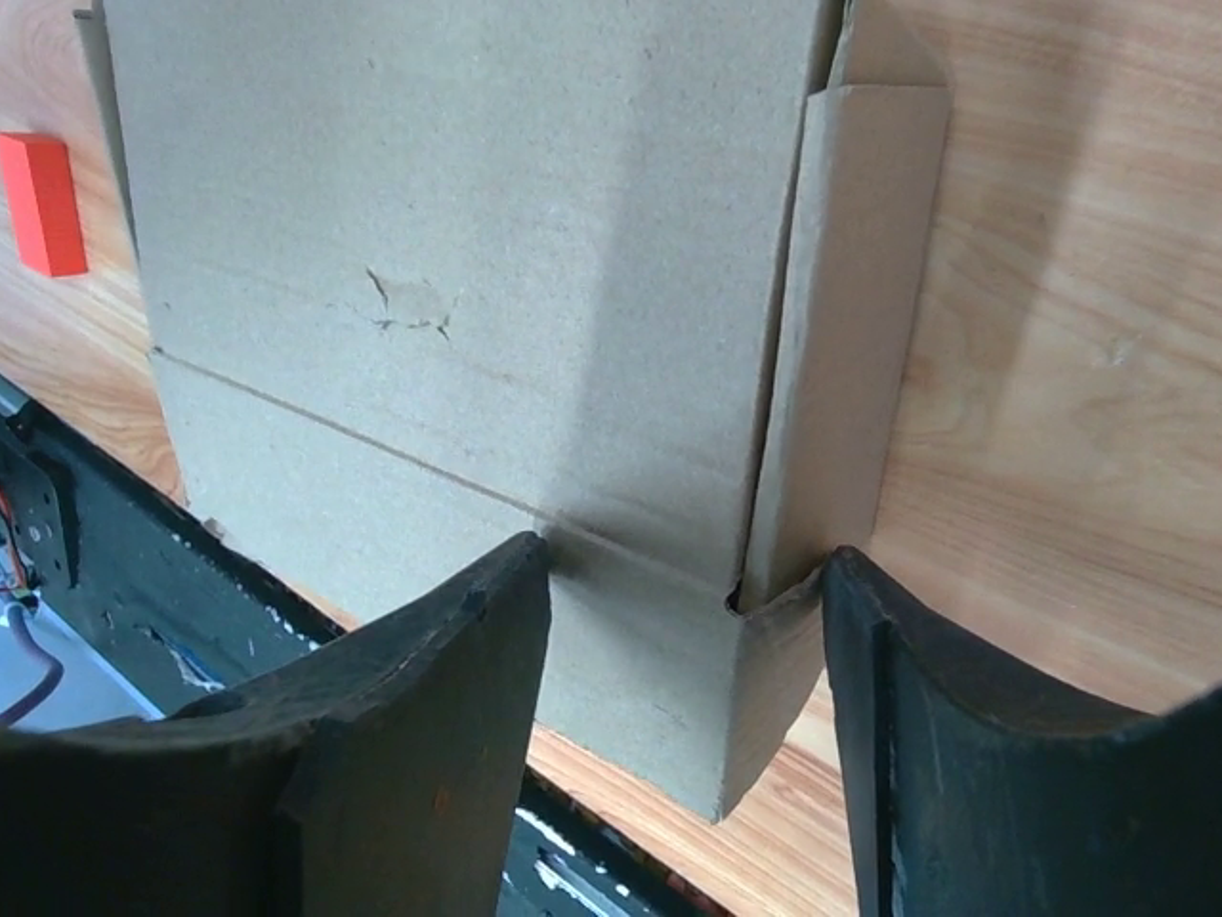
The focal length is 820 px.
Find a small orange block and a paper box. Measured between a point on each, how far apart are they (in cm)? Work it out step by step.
Small orange block: pixel (37, 170), depth: about 30.4 cm
Paper box: pixel (531, 228), depth: about 13.0 cm
Gap in the image plane: about 23.6 cm
Depth gap = 30.4 - 13.0 = 17.4 cm
Distance = sqrt(gap in the image plane^2 + depth gap^2) = sqrt(23.6^2 + 17.4^2) = 29.3 cm
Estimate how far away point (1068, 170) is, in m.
0.14
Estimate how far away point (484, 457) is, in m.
0.15
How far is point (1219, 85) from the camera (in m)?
0.12
